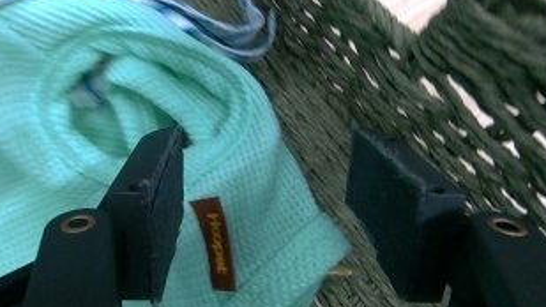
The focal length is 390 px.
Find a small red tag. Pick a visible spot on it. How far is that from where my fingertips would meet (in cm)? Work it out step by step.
Where the fingertips would meet: pixel (266, 157), depth ≈ 11.4 cm
Small red tag: pixel (209, 207), depth ≈ 13.3 cm
Forward = object depth − fingertip depth = 13.3 − 11.4 = 1.9 cm
Right of the fingertips ≈ -1.8 cm
Down from the fingertips ≈ 1.9 cm
Straight-line distance = √(forward² + right² + down²) = √(1.9² + (-1.8)² + 1.9²) = 3.2 cm
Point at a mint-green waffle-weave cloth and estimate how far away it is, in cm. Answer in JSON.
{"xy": [22, 154], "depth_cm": 13.3}
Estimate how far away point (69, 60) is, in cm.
13.5
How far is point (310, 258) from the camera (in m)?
0.142
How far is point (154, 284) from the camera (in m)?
0.075
